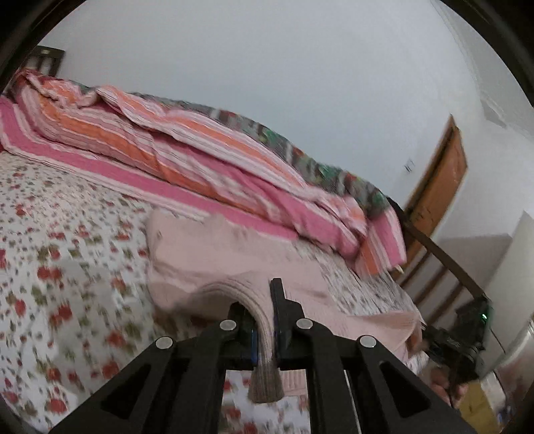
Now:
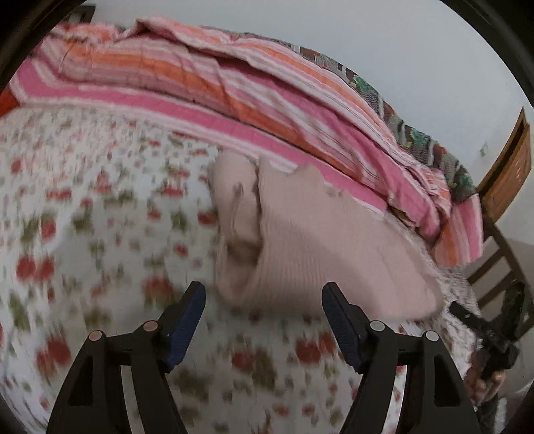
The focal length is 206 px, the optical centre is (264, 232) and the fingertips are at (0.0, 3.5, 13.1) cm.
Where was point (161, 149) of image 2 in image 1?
[115, 208]
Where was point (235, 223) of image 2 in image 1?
[156, 253]
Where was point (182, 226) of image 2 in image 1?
[129, 258]
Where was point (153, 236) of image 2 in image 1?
[114, 261]
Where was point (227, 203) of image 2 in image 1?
[153, 243]
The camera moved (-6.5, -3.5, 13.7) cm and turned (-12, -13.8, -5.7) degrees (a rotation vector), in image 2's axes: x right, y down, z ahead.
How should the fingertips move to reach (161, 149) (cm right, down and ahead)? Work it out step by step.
In image 1: (115, 208)
Lens distortion: too large to triangulate
Depth ≈ 23.1 cm
Right of the camera ≈ -13.5 cm
Down from the camera ≈ -11.0 cm
From the fingertips = (right, down, depth) − fingertips = (-13.5, -11.0, 23.1) − (0.0, 3.5, 13.1) = (-13.5, -14.5, 10.0) cm
Would the fingertips close on that exact spot? no
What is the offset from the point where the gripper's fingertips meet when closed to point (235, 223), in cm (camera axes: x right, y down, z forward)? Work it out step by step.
In image 1: (156, 253)
Lens distortion: too large to triangulate
Depth ≈ 16.5 cm
Right of the camera = (x − centre x) × depth / focal length = (235 − 264) × 16.5 / 206 = -2.3 cm
Down from the camera = (y − centre y) × depth / focal length = (223 − 232) × 16.5 / 206 = -0.7 cm
From the fingertips = (right, down, depth) − fingertips = (-2.3, -0.7, 16.5) − (0.0, 3.5, 13.1) = (-2.3, -4.2, 3.4) cm
Would the fingertips close on that exact spot? no
